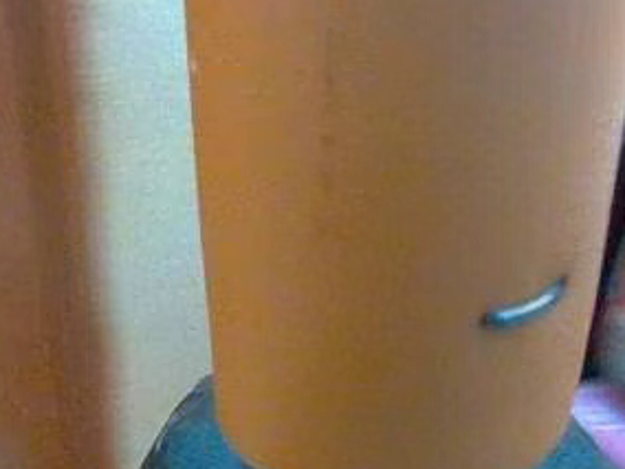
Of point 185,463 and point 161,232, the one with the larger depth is point 161,232.
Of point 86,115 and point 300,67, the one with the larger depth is point 86,115.
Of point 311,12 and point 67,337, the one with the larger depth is point 67,337.
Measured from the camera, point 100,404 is 80.6 centimetres away.
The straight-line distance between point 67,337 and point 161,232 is 12.3 centimetres.
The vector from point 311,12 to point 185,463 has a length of 3.5 centimetres.
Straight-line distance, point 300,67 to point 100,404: 79.2 centimetres.
